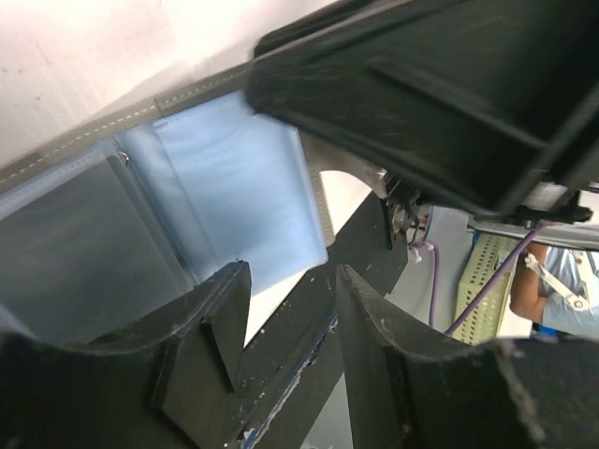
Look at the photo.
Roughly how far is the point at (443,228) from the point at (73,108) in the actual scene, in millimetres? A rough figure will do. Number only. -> 517
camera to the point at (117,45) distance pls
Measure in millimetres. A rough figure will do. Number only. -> 129
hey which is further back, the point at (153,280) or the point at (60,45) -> point at (153,280)
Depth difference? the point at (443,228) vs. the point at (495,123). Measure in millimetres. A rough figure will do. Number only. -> 454
